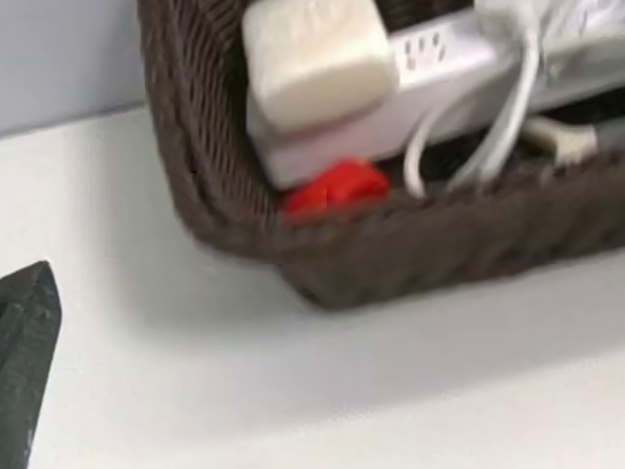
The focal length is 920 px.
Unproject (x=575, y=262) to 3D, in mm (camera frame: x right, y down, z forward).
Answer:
(116, 13, 403)

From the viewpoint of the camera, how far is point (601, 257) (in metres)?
0.40

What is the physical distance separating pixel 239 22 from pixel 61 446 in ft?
0.70

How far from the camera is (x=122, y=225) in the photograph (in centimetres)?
45.8

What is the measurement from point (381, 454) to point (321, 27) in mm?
179

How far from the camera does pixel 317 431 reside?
0.37 meters

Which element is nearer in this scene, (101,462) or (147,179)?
(101,462)

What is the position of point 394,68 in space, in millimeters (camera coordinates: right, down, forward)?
(34, -67, 383)

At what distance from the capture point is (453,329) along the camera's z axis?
39.1 cm

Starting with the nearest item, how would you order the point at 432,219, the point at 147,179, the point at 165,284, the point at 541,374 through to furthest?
the point at 432,219 → the point at 541,374 → the point at 165,284 → the point at 147,179

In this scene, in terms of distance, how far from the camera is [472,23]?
0.41 metres

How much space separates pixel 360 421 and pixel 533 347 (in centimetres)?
7.9

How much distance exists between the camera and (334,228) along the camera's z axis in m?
0.31

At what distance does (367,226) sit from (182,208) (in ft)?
0.21

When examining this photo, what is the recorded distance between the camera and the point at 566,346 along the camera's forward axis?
1.241ft

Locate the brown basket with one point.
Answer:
[553,222]

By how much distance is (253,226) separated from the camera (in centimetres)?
31.5

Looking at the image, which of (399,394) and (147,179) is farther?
(147,179)
